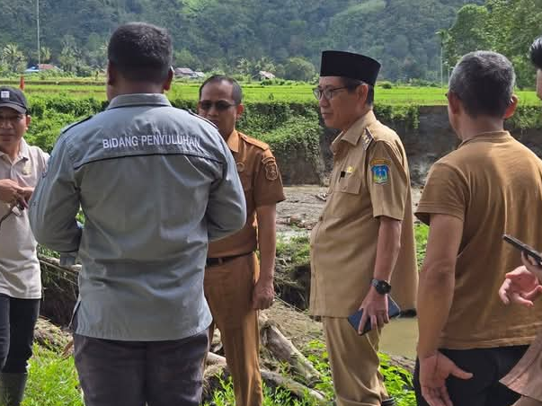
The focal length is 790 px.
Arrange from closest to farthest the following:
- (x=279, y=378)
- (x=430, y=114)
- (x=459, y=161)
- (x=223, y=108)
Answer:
1. (x=459, y=161)
2. (x=223, y=108)
3. (x=279, y=378)
4. (x=430, y=114)

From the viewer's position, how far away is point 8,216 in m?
3.92

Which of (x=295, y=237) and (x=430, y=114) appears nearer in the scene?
(x=295, y=237)

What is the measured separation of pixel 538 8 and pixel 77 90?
17796 millimetres

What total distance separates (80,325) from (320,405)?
2.56 meters

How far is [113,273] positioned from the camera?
2.68m

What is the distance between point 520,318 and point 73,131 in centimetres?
169

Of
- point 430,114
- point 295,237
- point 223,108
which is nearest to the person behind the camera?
point 223,108

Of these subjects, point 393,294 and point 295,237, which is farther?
point 295,237

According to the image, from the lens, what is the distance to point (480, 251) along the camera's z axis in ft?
9.13

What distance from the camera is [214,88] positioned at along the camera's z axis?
4167 mm

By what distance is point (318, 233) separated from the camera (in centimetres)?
370

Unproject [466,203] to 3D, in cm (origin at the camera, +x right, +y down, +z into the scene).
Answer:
(66, 0, 270)

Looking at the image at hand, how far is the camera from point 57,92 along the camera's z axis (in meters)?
26.9

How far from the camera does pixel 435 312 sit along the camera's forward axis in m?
2.67

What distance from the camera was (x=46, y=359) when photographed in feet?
18.4

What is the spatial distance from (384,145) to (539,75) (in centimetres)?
131

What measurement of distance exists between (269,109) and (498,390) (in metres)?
24.0

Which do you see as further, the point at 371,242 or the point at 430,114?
the point at 430,114

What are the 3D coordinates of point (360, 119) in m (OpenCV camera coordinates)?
(0.42, -0.39, 3.70)

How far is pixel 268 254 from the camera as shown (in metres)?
4.11

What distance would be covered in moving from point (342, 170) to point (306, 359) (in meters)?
2.75

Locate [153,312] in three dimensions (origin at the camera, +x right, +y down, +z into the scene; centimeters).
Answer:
(-40, 37, 269)
